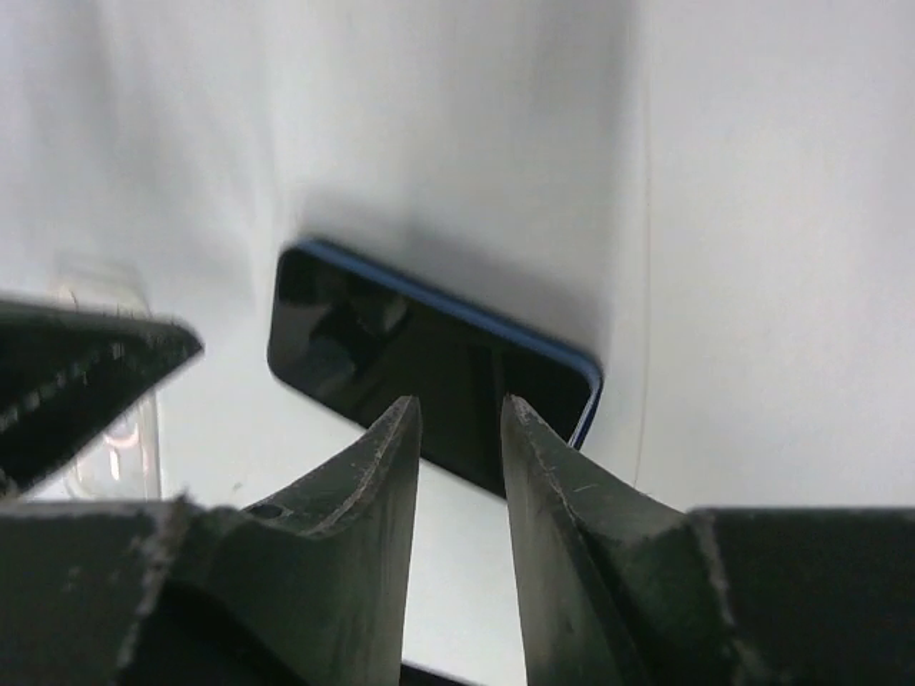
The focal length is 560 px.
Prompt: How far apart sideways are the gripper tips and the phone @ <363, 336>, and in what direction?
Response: 4.1 centimetres to the left

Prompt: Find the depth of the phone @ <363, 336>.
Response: 24.7 centimetres

